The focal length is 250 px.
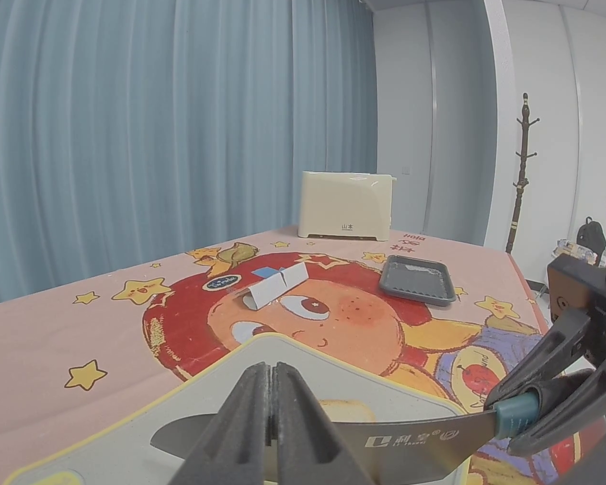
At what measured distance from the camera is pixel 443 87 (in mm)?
2246

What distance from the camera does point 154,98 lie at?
72.3 cm

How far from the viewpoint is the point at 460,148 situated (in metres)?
2.352

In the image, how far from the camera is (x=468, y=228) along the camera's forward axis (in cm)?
250.8

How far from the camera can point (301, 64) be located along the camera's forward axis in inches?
54.89

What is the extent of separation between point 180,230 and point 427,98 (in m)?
2.803

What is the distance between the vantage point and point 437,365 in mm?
205

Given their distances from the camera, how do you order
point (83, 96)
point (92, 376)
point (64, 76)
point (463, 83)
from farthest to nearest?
point (463, 83)
point (83, 96)
point (64, 76)
point (92, 376)

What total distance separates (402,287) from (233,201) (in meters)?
0.986

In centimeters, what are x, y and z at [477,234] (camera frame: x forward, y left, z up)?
(246.0, -189.8, 8.4)

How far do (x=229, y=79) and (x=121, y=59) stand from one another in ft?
1.657

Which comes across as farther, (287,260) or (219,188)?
(219,188)

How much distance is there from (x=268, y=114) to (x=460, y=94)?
88.32 inches

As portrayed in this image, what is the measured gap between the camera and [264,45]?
1100 mm

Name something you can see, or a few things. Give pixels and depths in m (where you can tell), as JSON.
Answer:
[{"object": "black plate", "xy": [416, 277], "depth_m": 0.390}, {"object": "knife", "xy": [397, 449]}, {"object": "cream toaster", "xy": [345, 204], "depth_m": 0.585}]

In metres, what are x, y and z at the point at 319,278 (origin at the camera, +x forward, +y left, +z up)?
(0.385, -0.026, -0.055)

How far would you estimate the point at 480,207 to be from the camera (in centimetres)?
238.4

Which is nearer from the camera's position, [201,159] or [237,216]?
[201,159]
